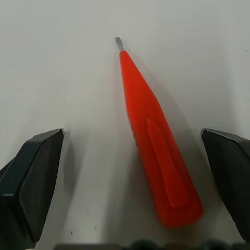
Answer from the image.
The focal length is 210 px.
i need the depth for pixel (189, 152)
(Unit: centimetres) 9.5
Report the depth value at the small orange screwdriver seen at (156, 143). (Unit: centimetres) 8.7
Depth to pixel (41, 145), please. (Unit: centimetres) 7.3
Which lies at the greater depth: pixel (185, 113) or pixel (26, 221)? pixel (185, 113)
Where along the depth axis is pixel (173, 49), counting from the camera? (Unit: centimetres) 12.6
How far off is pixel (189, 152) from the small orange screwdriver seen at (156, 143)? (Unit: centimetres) 1.8
